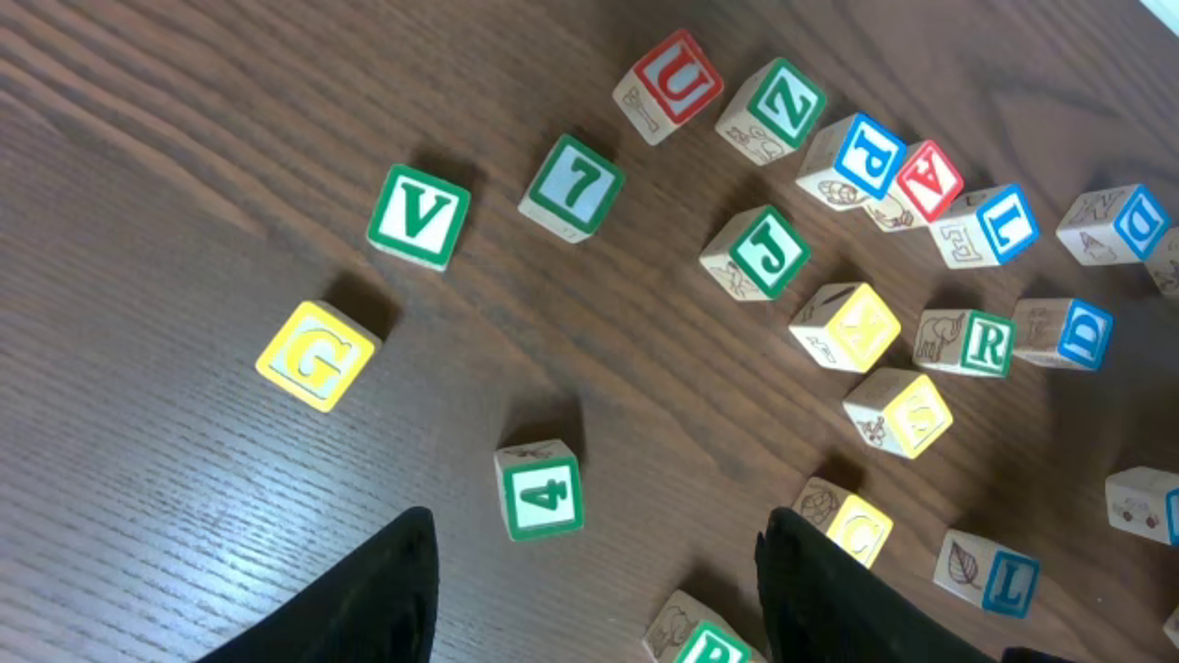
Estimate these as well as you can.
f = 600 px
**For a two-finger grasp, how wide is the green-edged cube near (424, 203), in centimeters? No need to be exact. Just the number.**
3

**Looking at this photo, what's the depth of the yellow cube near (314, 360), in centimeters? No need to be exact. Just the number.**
21

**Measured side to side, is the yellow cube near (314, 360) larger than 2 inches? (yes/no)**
no

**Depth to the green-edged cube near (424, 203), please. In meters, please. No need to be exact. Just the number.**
0.22

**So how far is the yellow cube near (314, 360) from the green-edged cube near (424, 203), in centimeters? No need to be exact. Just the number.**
7

